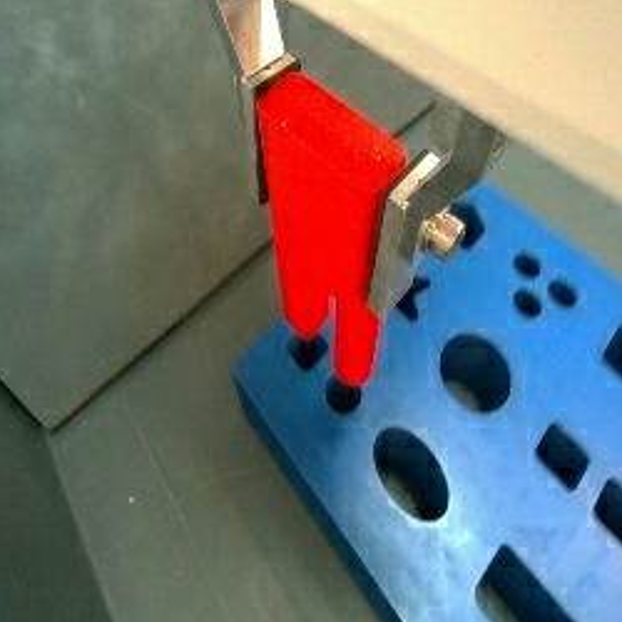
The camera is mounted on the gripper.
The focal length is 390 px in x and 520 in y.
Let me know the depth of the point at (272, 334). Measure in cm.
25.9 centimetres
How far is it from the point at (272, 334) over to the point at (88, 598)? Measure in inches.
6.3 inches
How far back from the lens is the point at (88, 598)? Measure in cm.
22.4 centimetres
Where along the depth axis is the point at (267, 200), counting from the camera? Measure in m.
0.155 metres
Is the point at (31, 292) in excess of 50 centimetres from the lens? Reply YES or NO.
NO
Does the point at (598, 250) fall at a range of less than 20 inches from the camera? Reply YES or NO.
YES
